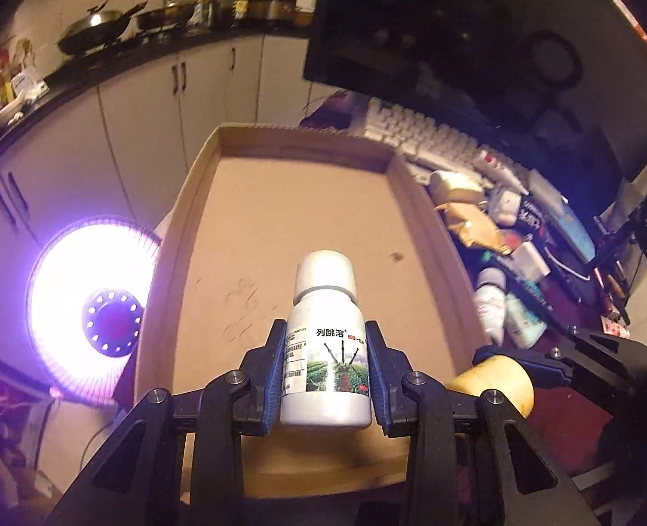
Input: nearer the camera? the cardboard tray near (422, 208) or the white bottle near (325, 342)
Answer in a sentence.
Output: When the cardboard tray near (422, 208) and the white bottle near (325, 342) are compared by distance to the camera, the closer is the white bottle.
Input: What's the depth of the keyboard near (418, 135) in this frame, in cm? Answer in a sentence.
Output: The camera sees the keyboard near (418, 135) at a depth of 33.5 cm.
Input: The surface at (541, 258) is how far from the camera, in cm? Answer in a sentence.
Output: In this image, the depth of the surface at (541, 258) is roughly 27.2 cm.
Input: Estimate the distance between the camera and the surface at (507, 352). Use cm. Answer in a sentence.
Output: Relative to the camera, the surface at (507, 352) sits at a depth of 10.4 cm.
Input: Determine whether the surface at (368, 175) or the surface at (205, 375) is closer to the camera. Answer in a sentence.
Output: Of the two, the surface at (368, 175) and the surface at (205, 375), the one nearest the camera is the surface at (205, 375).
